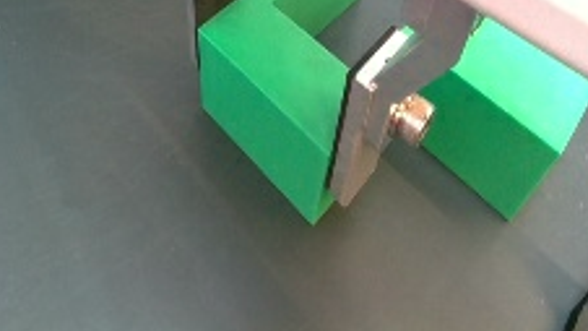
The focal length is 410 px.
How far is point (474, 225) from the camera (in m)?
0.149
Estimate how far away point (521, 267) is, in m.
0.142
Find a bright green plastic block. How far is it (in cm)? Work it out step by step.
Pixel: (269, 82)
Edge pixels: (200, 37), (336, 58)
Apparent span = √((336 − 200)² + (58 − 37)²) = 138 px
Physical span ≈ 5.3 cm
Depth = focal length × physical span / apparent span = 410 × 5.3 / 138 = 15.7 cm
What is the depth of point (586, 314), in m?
0.127
